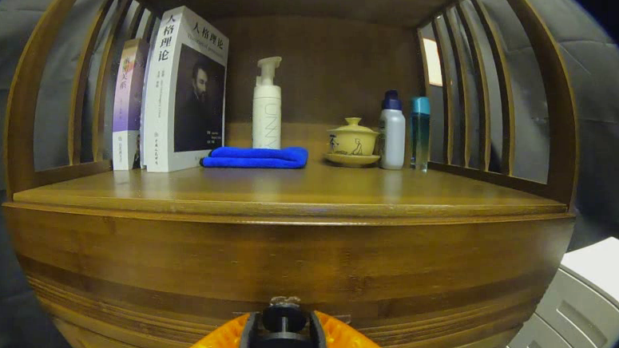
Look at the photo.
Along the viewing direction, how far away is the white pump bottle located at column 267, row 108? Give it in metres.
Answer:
Approximately 0.371 metres.
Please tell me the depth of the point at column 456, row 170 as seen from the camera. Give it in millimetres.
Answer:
The depth is 369 millimetres.
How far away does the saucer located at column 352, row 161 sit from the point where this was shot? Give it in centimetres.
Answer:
36.8 centimetres or so.
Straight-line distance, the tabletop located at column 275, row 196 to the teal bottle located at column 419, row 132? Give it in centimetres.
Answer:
I'd say 33.7 centimetres.
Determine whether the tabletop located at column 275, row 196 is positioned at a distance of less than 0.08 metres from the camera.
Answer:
No
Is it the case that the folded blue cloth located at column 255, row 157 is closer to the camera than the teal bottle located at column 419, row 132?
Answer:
Yes
